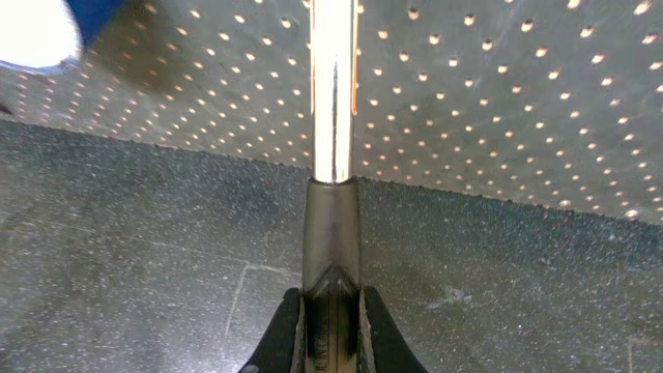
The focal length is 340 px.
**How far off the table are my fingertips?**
I'd estimate 7.4 in.

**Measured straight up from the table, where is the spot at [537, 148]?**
It's 3.2 in up.

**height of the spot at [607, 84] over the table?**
Its height is 5.6 in.

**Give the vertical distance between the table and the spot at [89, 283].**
Its height is 0.0 in.

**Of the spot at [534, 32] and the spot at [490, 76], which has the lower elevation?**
It's the spot at [490, 76].

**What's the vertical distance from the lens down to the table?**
The camera is at 11.5 in.

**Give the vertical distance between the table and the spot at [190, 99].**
It's 3.1 in up.

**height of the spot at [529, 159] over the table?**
Its height is 2.6 in.

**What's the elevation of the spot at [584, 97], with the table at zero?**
It's 5.2 in up.

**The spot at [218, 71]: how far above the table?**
Its height is 4.4 in.

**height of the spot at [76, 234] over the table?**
It's 0.0 in up.

